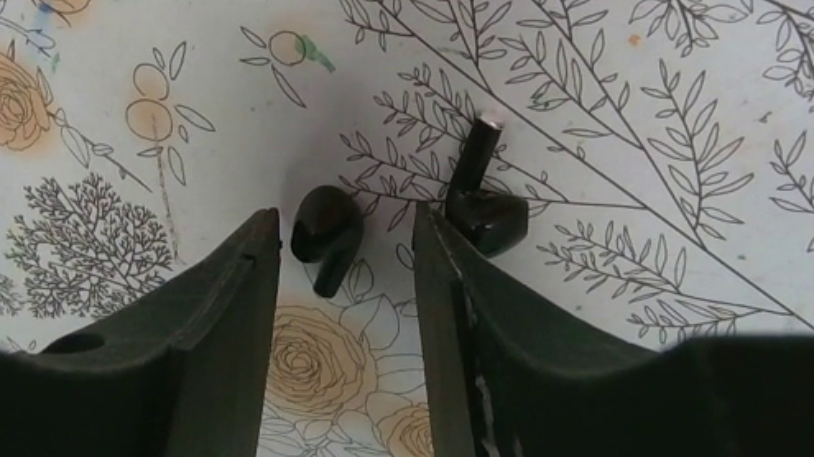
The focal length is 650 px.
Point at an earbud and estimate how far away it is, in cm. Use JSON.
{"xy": [328, 224], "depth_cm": 15.0}
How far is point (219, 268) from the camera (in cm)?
10.4
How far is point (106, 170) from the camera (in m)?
0.168
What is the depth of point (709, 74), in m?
0.125
